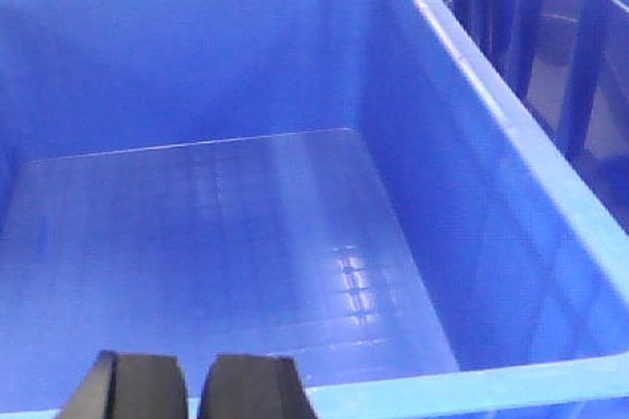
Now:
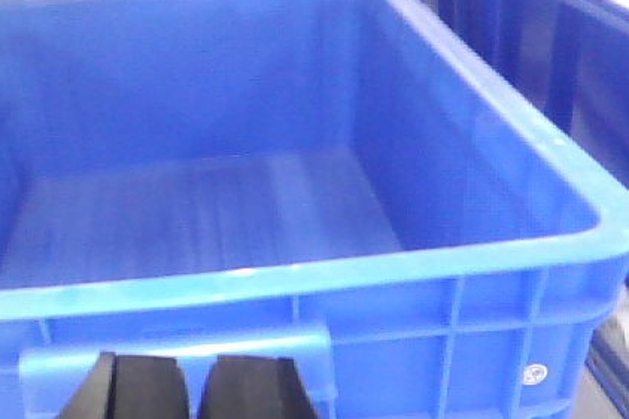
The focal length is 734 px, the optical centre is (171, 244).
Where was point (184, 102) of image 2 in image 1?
[182, 80]
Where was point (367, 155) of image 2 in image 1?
[375, 141]
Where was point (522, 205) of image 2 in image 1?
[550, 272]
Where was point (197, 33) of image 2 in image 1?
[195, 8]
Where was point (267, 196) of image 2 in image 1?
[270, 184]
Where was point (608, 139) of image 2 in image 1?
out of view
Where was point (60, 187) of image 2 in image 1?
[53, 169]
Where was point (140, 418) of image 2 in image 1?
on the gripper
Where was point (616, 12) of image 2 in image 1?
out of view
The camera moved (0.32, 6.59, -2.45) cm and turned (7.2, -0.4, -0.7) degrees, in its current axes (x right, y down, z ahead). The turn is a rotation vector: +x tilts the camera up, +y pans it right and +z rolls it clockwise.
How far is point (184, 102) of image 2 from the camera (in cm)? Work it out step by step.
Match in image 1: (182, 80)
Lens distortion: small
Without the rotation = (182, 80) rotated by (-7.2, 0.4, 0.7) degrees = (188, 175)
Disparity in y = 175 − 102 = 73 px
Pixels from centre = 175 − 244 = -69 px
Depth = (focal length × move down − pixels from centre × move ahead) ÷ disparity = (734 × 6.59 − (-69) × (-2.45)) ÷ 73 = (4837.06 − 169.05) ÷ 73 = 4668.01 ÷ 73 = 63.9 cm
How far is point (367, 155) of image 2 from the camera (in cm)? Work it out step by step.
Match in image 1: (375, 141)
Lens distortion: small
Without the rotation = (375, 141) rotated by (-7.2, 0.4, 0.7) degrees = (379, 236)
Disparity in y = 236 − 155 = 81 px
Pixels from centre = 236 − 244 = -8 px
Depth = (focal length × move down − pixels from centre × move ahead) ÷ disparity = (734 × 6.59 − (-8) × (-2.45)) ÷ 81 = (4837.06 − 19.6) ÷ 81 = 4817.46 ÷ 81 = 59.5 cm
